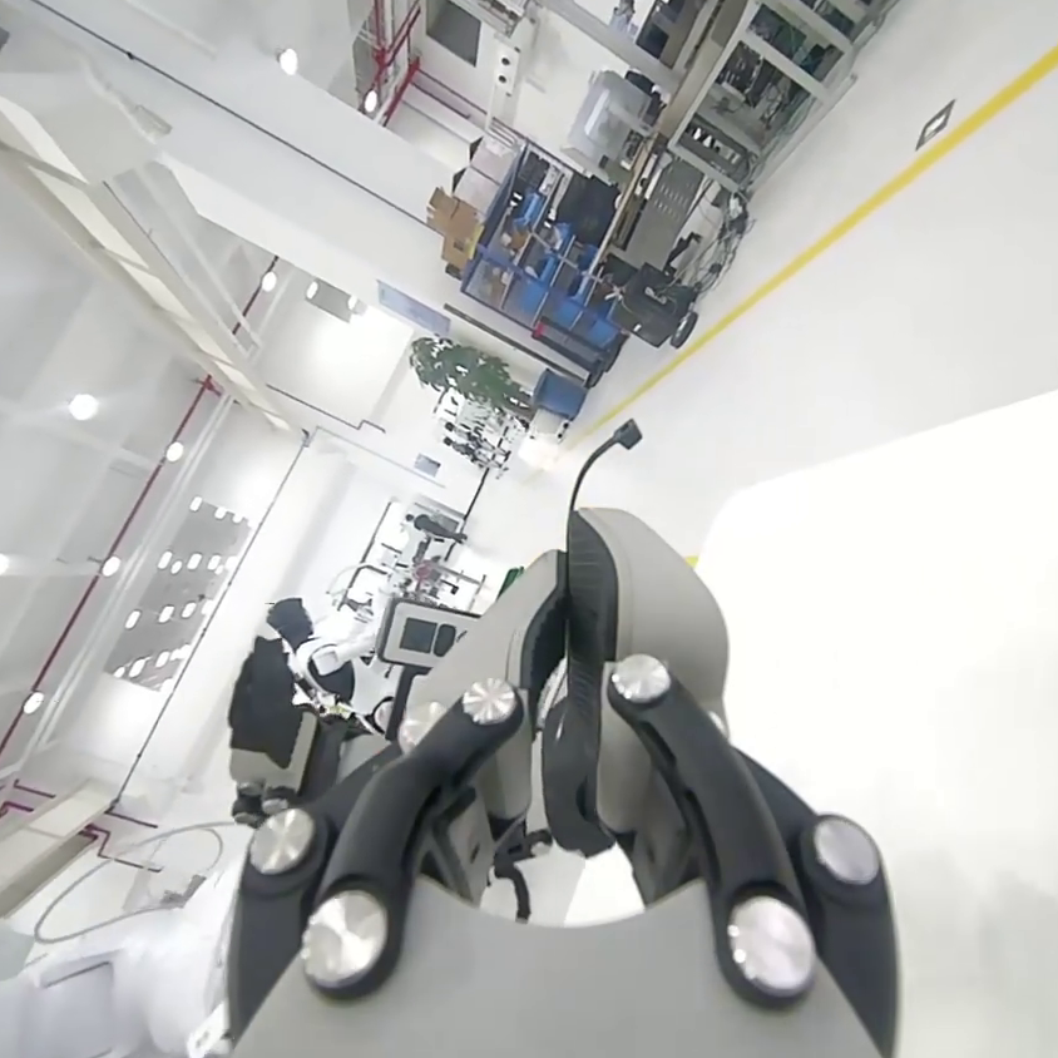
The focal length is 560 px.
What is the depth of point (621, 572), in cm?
10.3
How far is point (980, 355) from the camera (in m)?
1.334
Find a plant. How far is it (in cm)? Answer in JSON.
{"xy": [445, 365], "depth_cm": 609.9}
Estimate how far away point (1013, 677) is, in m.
0.282
